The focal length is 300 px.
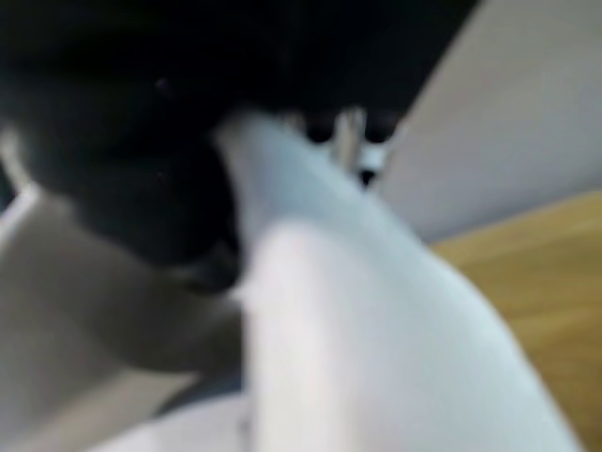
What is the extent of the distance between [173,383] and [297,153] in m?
0.079

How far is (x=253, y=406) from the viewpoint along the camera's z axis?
0.350 feet

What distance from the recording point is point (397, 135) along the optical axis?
0.089 m

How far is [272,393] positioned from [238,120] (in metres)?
0.069

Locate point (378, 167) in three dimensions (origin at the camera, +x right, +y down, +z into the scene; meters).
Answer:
(0.032, -0.025, 0.103)

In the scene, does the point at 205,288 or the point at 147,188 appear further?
the point at 205,288

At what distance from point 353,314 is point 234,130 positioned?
52 mm

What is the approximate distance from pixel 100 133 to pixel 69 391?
7.6cm

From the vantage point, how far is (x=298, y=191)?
6.2 centimetres

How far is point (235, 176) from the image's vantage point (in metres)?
0.066

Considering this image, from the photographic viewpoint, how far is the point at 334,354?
0.075 meters

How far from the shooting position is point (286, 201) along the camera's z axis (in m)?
0.062

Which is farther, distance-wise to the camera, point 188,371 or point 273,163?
point 188,371

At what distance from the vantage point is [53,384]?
0.277ft

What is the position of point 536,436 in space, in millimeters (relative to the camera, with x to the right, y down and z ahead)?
(115, 90, 135)

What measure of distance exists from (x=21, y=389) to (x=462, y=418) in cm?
13.6

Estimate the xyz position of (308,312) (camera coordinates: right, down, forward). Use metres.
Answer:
(0.005, 0.018, 0.073)

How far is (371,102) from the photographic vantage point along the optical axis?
72 millimetres

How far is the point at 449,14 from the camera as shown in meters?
0.056

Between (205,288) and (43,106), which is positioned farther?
(205,288)

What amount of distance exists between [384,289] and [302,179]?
0.035m
